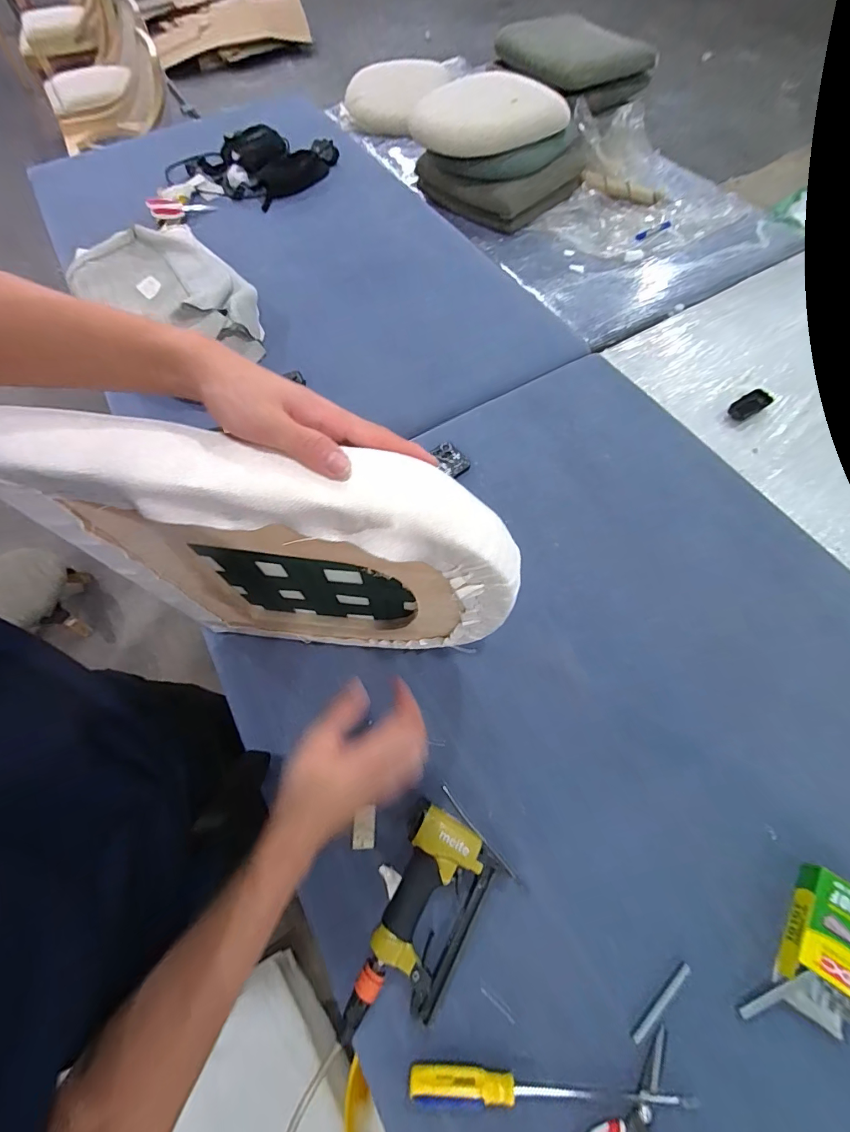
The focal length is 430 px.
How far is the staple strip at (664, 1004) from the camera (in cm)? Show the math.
Edge pixels: (688, 965), (633, 1043)
Real span parallel to the image plane: about 11.2 cm
Span in pixels = sqrt((688 - 633)^2 + (1043 - 965)^2) = 95 px
Distance = focal length * real span / span in pixels = 430 * 11.2 / 95 = 50.7 cm
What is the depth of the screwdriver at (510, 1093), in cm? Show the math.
Edge pixels: (408, 1079), (693, 1104)
Real span parallel to the image plane: about 31.6 cm
Span in pixels = sqrt((693 - 408)^2 + (1104 - 1079)^2) = 286 px
Distance = focal length * real span / span in pixels = 430 * 31.6 / 286 = 47.5 cm
